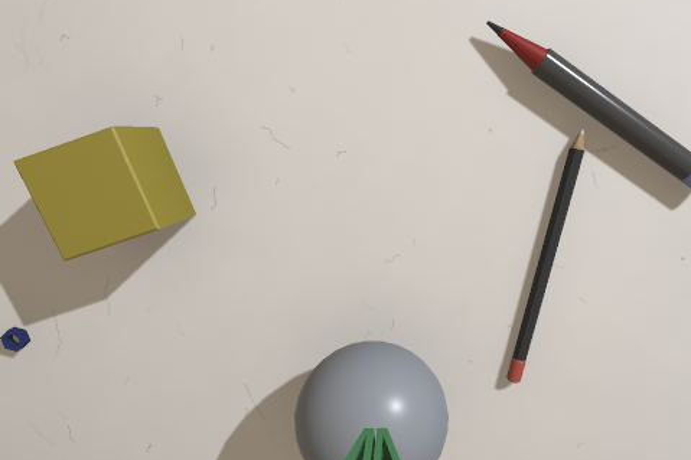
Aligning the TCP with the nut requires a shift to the left.
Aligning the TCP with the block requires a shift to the left.
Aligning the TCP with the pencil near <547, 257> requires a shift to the right.
